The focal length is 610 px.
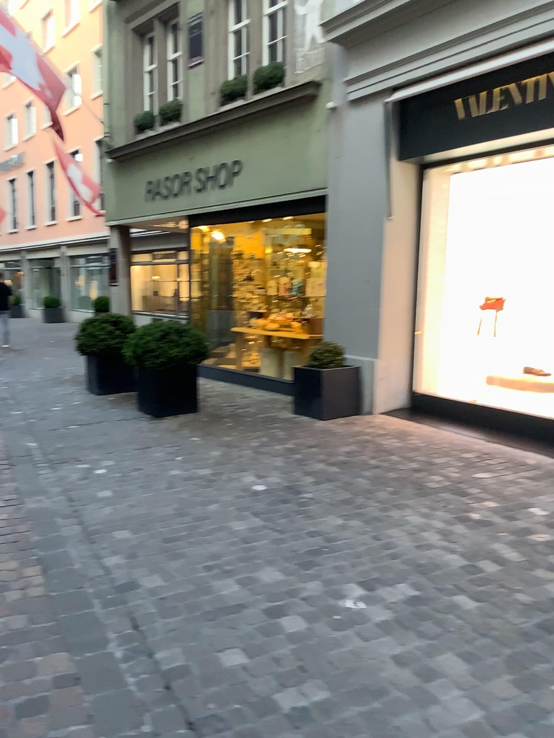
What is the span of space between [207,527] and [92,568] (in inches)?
27.5

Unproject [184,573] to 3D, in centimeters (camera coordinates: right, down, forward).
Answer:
(-42, 99, 285)

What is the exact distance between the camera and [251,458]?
4.70m

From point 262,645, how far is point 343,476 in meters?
2.12

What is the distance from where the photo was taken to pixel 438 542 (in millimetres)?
3193

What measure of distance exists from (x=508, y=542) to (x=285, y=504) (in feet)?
4.20

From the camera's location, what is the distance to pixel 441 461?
4547 millimetres

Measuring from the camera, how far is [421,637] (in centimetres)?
232

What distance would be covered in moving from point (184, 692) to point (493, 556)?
5.55 feet

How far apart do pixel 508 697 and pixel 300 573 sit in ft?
3.55

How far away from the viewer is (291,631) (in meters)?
2.37

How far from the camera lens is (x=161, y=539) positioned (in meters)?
3.23

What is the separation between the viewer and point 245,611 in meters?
2.52

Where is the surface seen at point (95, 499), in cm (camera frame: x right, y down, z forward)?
(-113, 86, 385)

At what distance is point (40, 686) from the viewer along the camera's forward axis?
2025 millimetres

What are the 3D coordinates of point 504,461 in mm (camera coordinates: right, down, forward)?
(1688, 740, 4531)

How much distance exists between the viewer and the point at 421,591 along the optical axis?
2.68 metres
